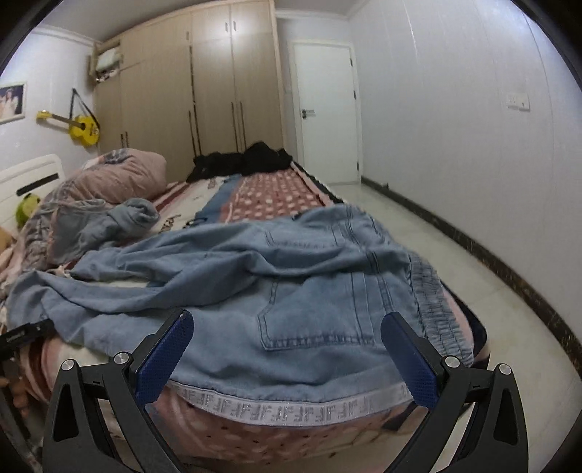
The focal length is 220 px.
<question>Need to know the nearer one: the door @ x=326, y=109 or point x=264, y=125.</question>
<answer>point x=264, y=125</answer>
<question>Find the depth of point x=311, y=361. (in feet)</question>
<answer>0.6</answer>
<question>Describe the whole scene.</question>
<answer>A bedroom with pale walls has a large bed covered in patterned bedding, with blue denim-like fabric spread over it and more fabric bunched on the left. A tall beige wardrobe and a closed white door stand at the back, and a yellow guitar-shaped object hangs on the left wall. Black gripper parts reach in from the bottom of the view.</answer>
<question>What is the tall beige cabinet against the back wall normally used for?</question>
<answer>Storing clothes</answer>
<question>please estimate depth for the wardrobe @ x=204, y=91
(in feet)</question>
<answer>5.6</answer>
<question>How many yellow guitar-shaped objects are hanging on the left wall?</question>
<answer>One</answer>
